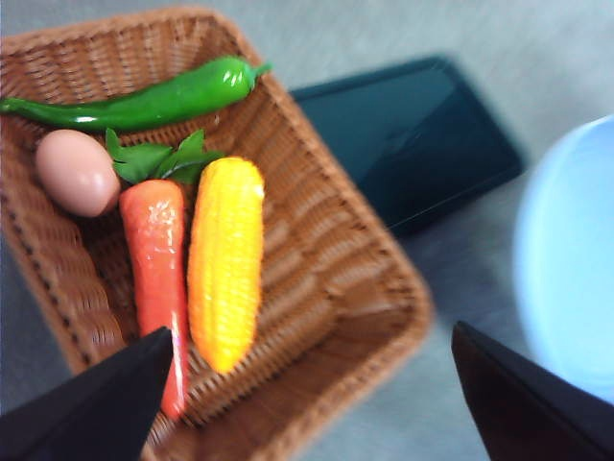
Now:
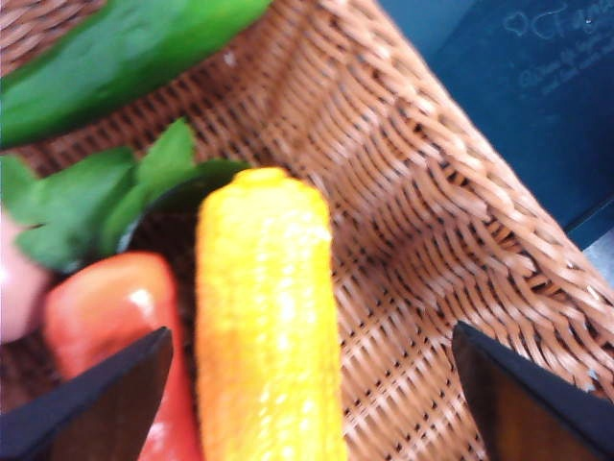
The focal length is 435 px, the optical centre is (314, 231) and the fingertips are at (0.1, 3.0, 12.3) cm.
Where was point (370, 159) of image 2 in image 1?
[283, 171]
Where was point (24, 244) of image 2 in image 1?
[115, 167]
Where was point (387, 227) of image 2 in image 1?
[289, 206]
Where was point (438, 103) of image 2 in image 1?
[316, 144]
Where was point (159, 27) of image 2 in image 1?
[198, 91]
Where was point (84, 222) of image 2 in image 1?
[146, 166]
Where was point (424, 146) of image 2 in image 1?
[308, 162]
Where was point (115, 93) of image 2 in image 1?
[165, 117]
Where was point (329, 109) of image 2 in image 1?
[266, 146]
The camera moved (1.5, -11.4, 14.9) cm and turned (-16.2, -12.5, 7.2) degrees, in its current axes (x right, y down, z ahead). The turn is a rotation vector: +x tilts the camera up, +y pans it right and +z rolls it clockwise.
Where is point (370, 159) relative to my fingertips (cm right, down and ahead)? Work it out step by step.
In image 1: (283, 171)
Lens distortion: small
With the camera's turn undone = (283, 171) rotated by (16.2, 12.5, -7.2) degrees = (364, 34)
Shift in y = 34 - 159 = -125 px
Pixels from centre = 34 - 231 = -197 px
Depth = (focal length * move down - pixels from centre * move ahead) / shift = (435 * (-11.4) - (-197) * 14.9) / (-125) = (-4959 - (-2935.3)) / (-125) = -2023.7 / (-125) = 16.2 cm
Right of the camera = (x - centre x) * depth / focal length = (370 - 314) * 16.2 / 435 = 2.1 cm
Down from the camera = (y - centre y) * depth / focal length = (159 - 231) * 16.2 / 435 = -2.7 cm
From the fingertips = (right, down, depth) - fingertips = (2.1, -2.7, 16.2) - (0.1, 3.0, 12.3) = (2.0, -5.7, 3.9) cm
Is that point where the fingertips would close? no
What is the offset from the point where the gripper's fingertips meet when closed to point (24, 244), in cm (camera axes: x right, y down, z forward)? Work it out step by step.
In image 1: (115, 167)
Lens distortion: small
With the camera's turn undone = (115, 167) rotated by (16.2, 12.5, -7.2) degrees = (197, 63)
Shift in y = 63 - 244 = -181 px
Pixels from centre = 63 - 231 = -168 px
Depth = (focal length * move down - pixels from centre * move ahead) / shift = (435 * (-11.4) - (-168) * 14.9) / (-181) = (-4959 - (-2503.2)) / (-181) = -2455.8 / (-181) = 13.6 cm
Right of the camera = (x - centre x) * depth / focal length = (24 - 314) * 13.6 / 435 = -9.1 cm
Down from the camera = (y - centre y) * depth / focal length = (244 - 231) * 13.6 / 435 = 0.4 cm
From the fingertips = (right, down, depth) - fingertips = (-9.1, 0.4, 13.6) - (0.1, 3.0, 12.3) = (-9.2, -2.6, 1.3) cm
Is that point where the fingertips would close? no
